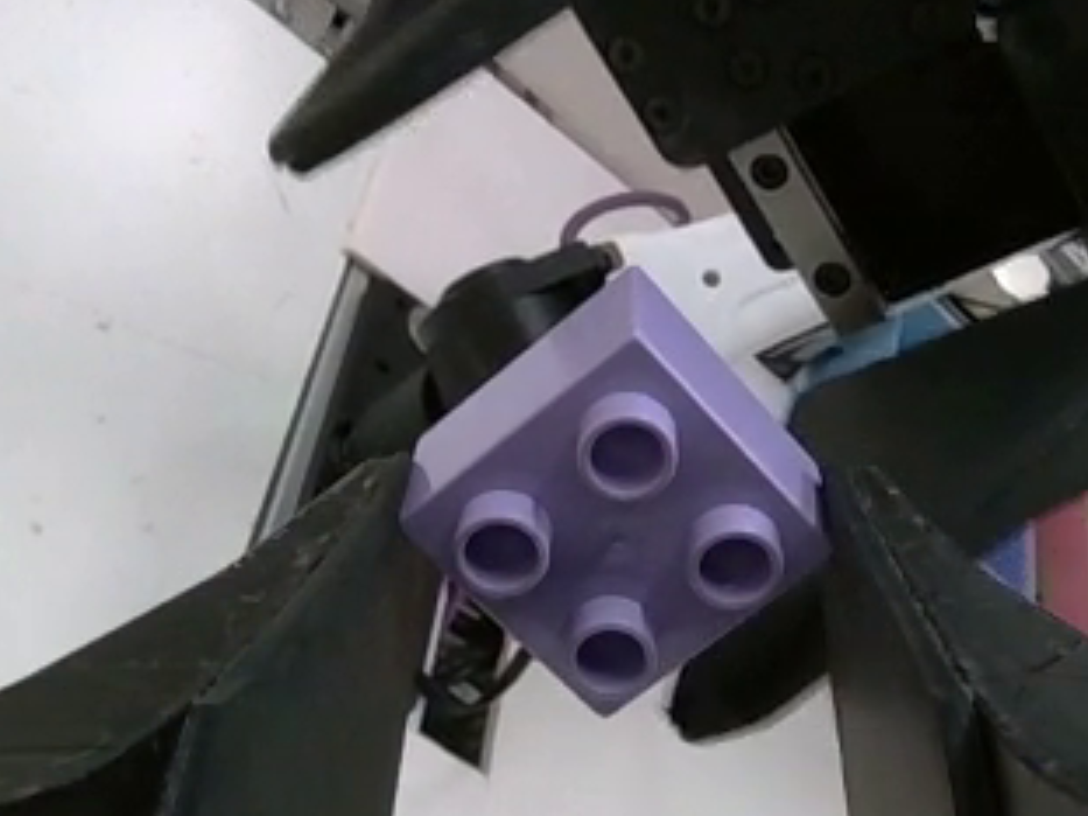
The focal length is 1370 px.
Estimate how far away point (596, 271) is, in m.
0.499
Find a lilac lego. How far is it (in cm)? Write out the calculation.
Position in the image: (617, 499)
Endpoints: (502, 373), (725, 629)
Size in the image = √((725 - 502)² + (629 - 373)²) = 340 px
True size ≈ 3.4 cm
Distance = focal length × true size / size in the image = 1370 × 3.4 / 340 = 13.7 cm
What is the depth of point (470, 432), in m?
0.138
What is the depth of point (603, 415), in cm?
12.9
